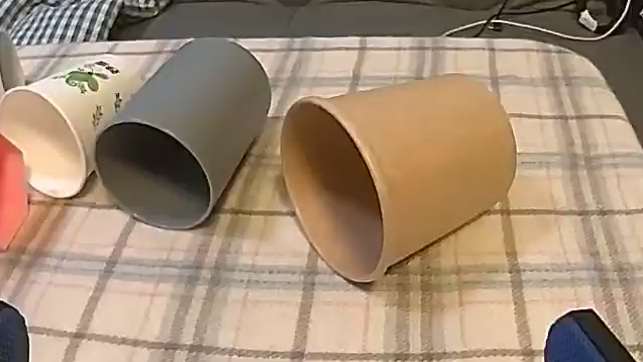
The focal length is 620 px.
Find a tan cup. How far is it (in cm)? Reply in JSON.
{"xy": [388, 172], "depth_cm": 24.7}
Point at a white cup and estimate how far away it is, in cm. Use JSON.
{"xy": [50, 117], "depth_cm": 33.7}
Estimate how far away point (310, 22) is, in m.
0.978
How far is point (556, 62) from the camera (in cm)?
44.8
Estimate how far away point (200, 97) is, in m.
0.321
